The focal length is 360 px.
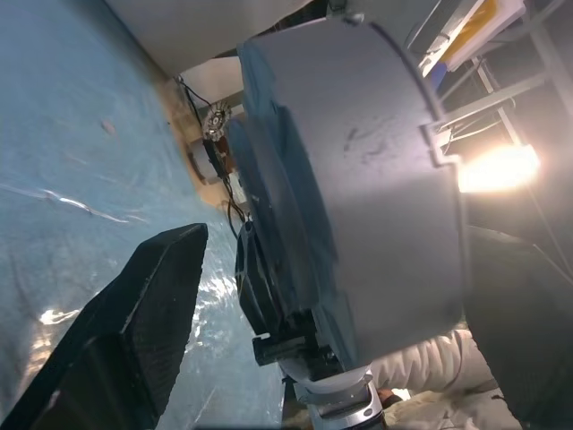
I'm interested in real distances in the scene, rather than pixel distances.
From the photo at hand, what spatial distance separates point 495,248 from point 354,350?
3.4 centimetres

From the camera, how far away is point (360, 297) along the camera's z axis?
6.4cm

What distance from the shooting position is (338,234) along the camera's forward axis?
0.200 ft

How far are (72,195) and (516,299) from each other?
0.796ft

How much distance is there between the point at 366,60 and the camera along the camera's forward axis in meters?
0.069

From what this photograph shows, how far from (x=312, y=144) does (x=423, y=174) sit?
0.021 meters

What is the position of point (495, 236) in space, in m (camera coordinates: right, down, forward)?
(0.042, 0.004, 0.071)

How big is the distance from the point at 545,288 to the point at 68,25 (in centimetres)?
43.6

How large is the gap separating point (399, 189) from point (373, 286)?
1.8cm

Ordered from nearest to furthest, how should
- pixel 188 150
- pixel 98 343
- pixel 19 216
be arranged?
pixel 98 343
pixel 19 216
pixel 188 150

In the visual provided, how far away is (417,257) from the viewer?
0.064 metres

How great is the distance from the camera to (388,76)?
0.067 metres

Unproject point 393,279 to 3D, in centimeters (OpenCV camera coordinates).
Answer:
(1.9, 1.1, 6.4)

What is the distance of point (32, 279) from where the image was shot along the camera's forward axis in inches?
6.36

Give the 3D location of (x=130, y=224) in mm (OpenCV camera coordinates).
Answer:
(-129, 6, 287)

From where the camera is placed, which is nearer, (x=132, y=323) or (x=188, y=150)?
(x=132, y=323)

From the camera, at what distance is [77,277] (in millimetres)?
194

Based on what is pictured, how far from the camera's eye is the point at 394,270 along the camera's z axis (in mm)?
63

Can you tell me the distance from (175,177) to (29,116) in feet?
0.895

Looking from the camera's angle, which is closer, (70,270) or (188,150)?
(70,270)

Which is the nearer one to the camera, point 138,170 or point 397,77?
point 397,77

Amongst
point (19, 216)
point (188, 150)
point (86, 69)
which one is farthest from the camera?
point (188, 150)

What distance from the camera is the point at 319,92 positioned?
6.5 cm
